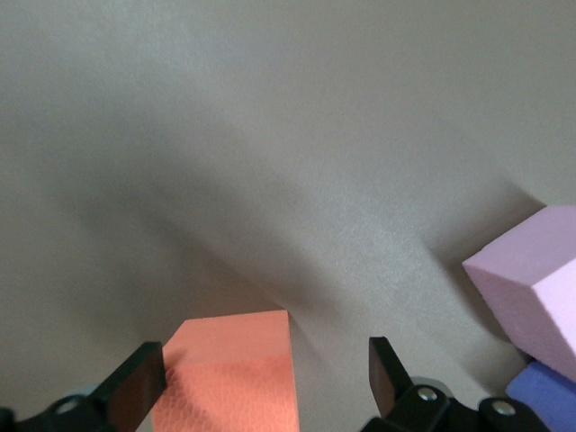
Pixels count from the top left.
The gripper is lined up with the pink block located at <523, 274> once it moves 4.6 in to the right and 1.4 in up.
To be in line with the orange block located at <229, 364>, the fingertips should slide 0.5 in to the left.
The estimated depth of the pink block located at <523, 274> from the camera is 6.1 in.
